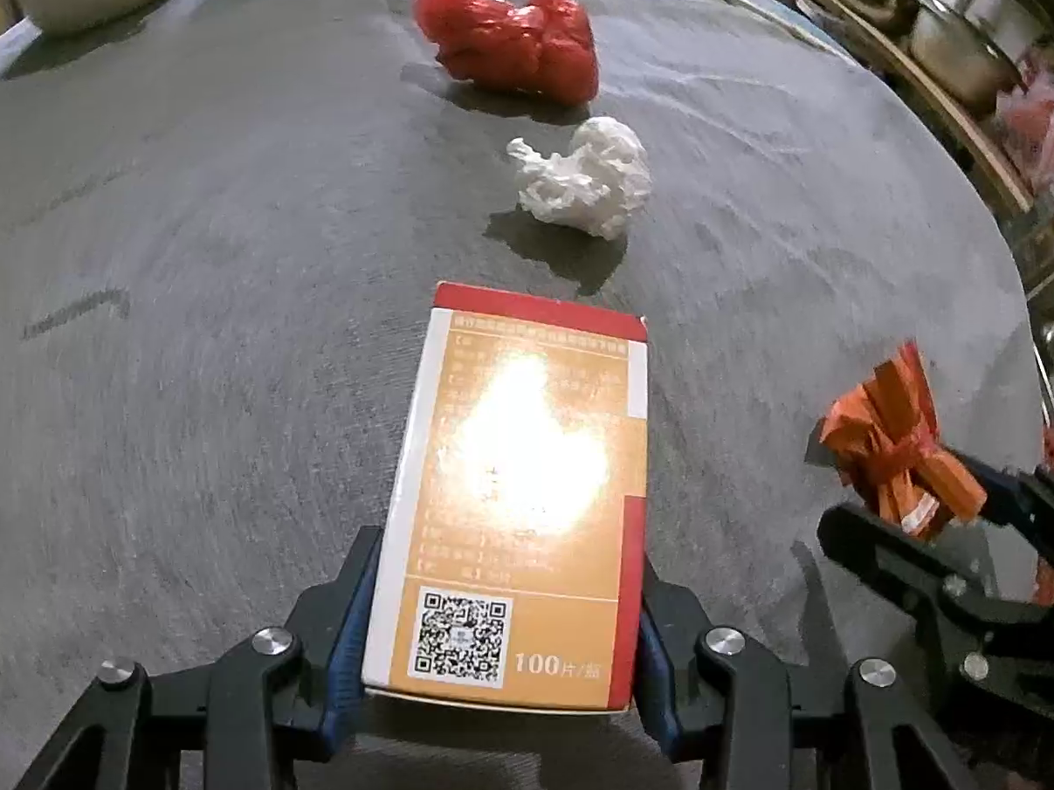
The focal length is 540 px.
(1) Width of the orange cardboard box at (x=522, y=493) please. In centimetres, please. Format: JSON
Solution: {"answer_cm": 4.6}
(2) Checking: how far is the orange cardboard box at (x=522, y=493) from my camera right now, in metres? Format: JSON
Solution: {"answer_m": 0.095}
